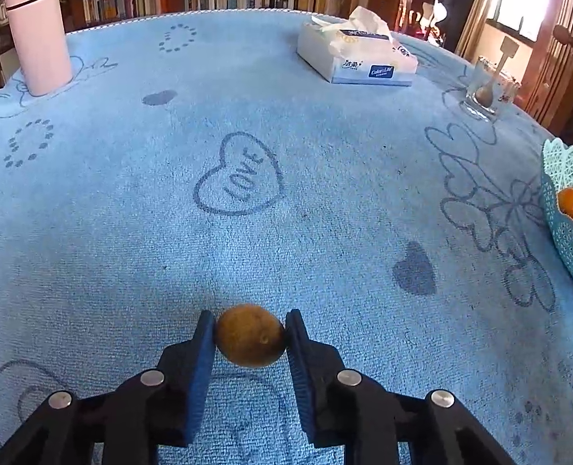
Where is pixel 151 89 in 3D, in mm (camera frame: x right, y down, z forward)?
(-127, -141, 259)

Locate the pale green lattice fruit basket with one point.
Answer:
(567, 189)

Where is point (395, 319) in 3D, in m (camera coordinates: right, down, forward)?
(0.059, 0.046, 0.155)

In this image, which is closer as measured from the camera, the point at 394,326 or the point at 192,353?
the point at 192,353

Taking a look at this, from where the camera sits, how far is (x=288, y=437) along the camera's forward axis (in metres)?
0.112

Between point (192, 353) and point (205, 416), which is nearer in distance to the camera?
point (192, 353)

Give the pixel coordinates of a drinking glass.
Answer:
(483,96)

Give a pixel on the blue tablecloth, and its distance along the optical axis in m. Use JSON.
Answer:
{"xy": [131, 229], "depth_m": 0.163}

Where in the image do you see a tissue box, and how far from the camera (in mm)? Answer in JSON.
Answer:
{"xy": [356, 58], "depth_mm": 289}

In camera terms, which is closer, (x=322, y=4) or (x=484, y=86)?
(x=484, y=86)

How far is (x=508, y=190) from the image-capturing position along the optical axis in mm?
246

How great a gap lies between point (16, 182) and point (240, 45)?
0.305m

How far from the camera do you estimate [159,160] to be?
20.0 centimetres

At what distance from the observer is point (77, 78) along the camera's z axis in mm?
285

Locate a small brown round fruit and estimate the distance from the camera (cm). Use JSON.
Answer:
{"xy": [250, 334], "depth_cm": 11.1}

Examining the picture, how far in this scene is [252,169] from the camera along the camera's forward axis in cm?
20.8

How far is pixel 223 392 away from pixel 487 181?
0.908ft

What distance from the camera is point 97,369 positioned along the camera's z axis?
0.113m

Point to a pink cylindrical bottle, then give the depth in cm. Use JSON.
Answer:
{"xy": [36, 38], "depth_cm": 20.6}

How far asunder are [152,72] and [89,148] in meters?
0.142

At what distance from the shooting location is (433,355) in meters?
0.144

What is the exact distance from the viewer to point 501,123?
0.342m

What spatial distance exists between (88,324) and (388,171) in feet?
0.731
